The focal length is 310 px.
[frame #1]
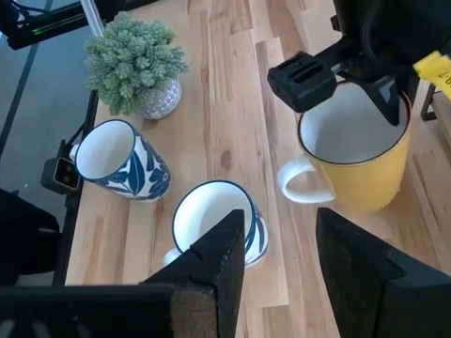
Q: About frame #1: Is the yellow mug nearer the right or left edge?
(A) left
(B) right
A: B
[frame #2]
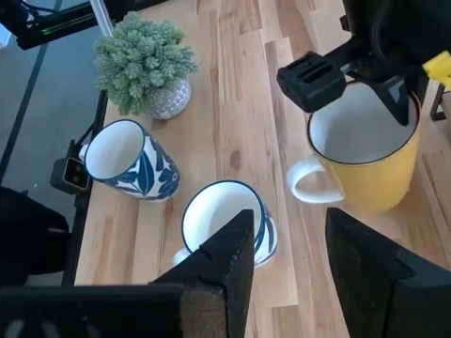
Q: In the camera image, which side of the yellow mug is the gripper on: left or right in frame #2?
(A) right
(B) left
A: B
